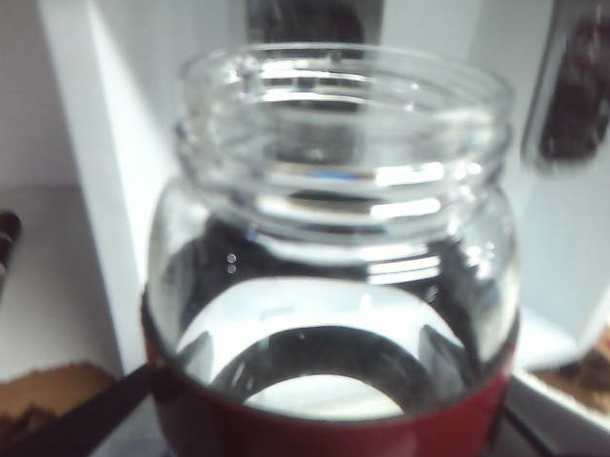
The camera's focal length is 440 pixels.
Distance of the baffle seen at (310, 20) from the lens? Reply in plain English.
By my estimate, the baffle seen at (310, 20) is 0.123 meters from the camera.
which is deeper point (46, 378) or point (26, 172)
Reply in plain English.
As for point (46, 378) and point (26, 172), the farther away is point (26, 172).
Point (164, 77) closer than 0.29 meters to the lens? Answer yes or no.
yes
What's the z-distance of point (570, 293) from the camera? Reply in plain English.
Point (570, 293) appears at a camera distance of 0.244 meters.
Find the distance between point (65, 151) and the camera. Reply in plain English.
In this image, the depth of point (65, 151) is roughly 0.412 meters.
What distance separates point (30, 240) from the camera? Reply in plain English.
The camera sees point (30, 240) at a depth of 0.373 meters.
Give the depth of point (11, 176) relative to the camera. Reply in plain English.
Point (11, 176) lies at roughly 0.421 meters from the camera.
